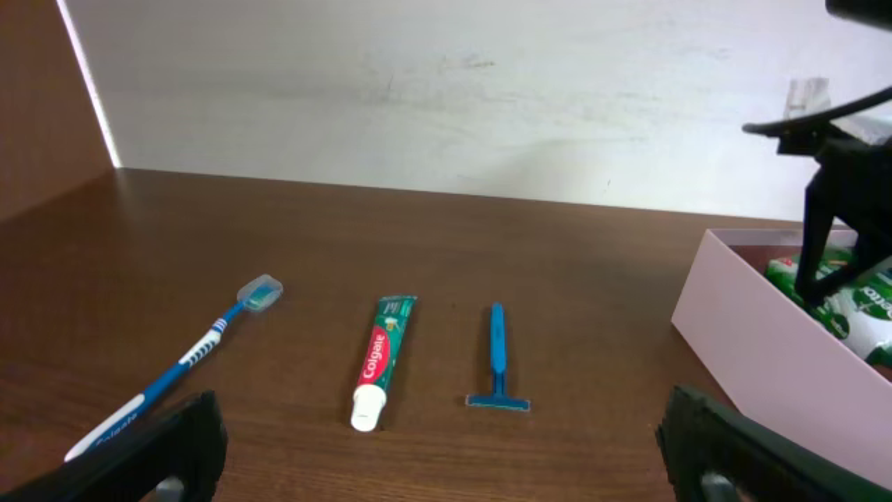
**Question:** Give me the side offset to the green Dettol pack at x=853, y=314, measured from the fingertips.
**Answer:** Right by 27.3 cm.

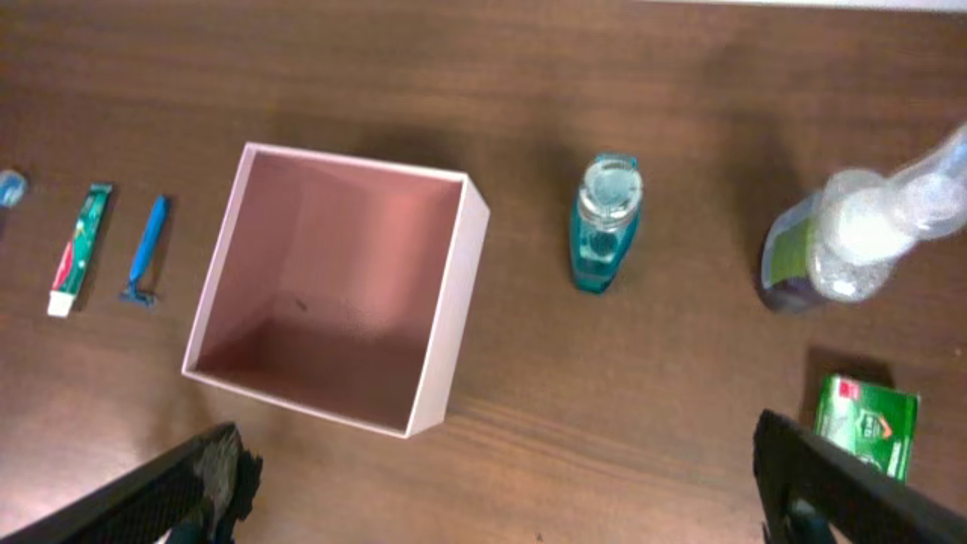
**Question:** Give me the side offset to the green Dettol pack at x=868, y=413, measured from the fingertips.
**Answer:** Right by 26.6 cm.

